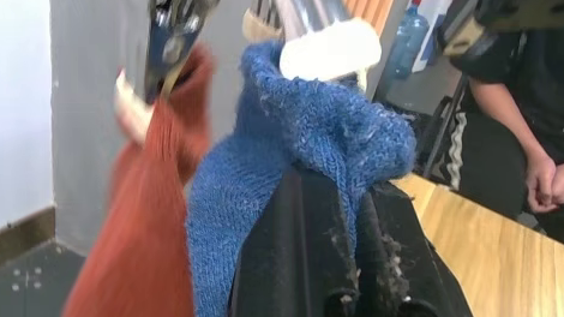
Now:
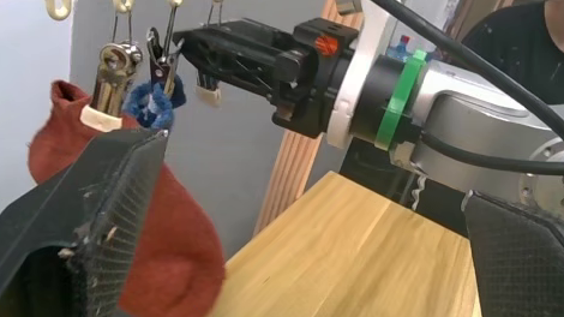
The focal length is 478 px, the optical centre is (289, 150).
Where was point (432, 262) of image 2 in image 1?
[497, 263]
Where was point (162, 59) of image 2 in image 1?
moved
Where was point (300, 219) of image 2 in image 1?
hidden
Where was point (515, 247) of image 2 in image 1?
on the gripper
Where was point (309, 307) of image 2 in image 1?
out of view
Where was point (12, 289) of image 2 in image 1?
on the gripper
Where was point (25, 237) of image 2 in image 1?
on the gripper
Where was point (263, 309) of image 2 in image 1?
out of view
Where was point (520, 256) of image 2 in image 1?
on the gripper
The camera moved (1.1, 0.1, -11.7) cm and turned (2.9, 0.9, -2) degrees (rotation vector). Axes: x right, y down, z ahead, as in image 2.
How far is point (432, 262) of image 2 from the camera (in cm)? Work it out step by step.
Same point in image 1: (497, 263)
Lens distortion: small
Without the rotation = (497, 263) rotated by (-2.9, -0.9, 2) degrees = (486, 295)
Parallax in x = 486 − 432 = 54 px
Pixels from centre = 486 − 289 = 197 px
Depth = (focal length × move right − pixels from centre × move ahead) ÷ parallax = (478 × 1.1 − 197 × (-11.7)) ÷ 54 = (525.8 − (-2304.9)) ÷ 54 = 2830.7 ÷ 54 = 52.4 cm
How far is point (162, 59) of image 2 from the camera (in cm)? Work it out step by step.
Same point in image 1: it moved, so can't triangulate
Estimated depth ≈ 23.7 cm
